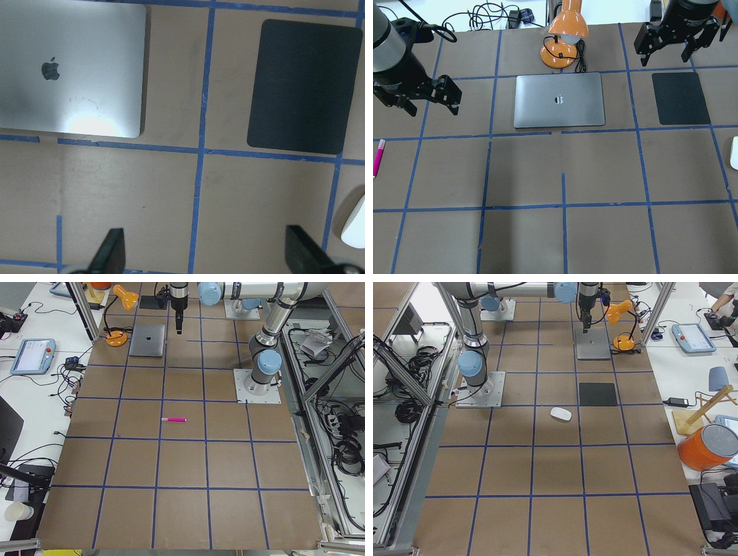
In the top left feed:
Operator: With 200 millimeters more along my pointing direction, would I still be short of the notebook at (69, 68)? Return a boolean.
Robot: True
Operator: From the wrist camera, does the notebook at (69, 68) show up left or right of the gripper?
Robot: left
